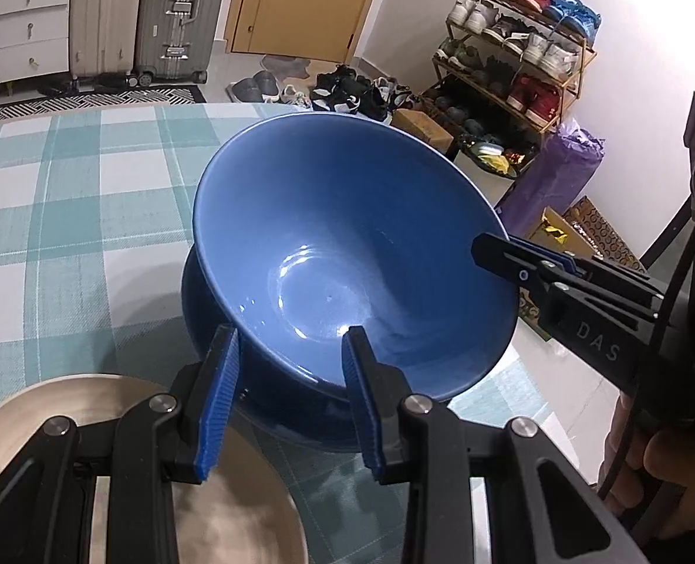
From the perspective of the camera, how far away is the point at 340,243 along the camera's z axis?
0.232 m

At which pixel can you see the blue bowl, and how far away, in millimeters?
[351,261], 232 millimeters

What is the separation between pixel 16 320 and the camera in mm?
179

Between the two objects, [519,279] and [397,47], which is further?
[397,47]

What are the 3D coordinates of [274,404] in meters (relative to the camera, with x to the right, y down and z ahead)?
(-0.029, 0.051, 0.141)

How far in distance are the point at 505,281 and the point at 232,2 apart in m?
2.074

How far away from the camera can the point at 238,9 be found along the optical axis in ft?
4.907

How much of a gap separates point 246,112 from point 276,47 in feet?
5.972

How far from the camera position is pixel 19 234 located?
0.216m

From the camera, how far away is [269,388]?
13.8cm

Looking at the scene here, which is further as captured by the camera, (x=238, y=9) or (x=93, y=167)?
(x=238, y=9)

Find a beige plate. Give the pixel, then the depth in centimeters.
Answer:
(232, 534), 16.6 centimeters

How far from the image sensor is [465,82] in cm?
149.0

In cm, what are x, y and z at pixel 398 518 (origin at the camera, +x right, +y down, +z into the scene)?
(4.2, 16.8, 21.4)

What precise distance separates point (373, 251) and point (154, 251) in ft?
0.591

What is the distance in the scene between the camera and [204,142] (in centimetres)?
38.5

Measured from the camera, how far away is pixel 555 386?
101.6cm

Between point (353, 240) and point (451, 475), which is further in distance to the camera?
point (353, 240)

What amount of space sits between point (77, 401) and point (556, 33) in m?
1.662
